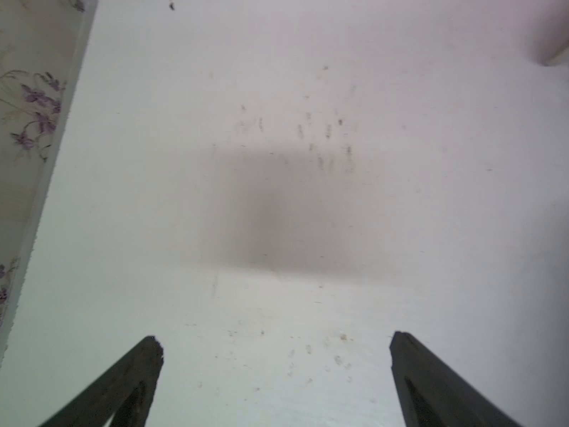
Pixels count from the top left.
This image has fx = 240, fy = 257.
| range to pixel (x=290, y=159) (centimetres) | 21.5 |
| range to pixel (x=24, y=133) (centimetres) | 27.3 |
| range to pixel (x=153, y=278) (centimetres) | 20.6 |
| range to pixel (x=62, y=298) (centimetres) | 21.1 |
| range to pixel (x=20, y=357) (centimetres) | 20.5 |
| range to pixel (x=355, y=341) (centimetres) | 17.9 |
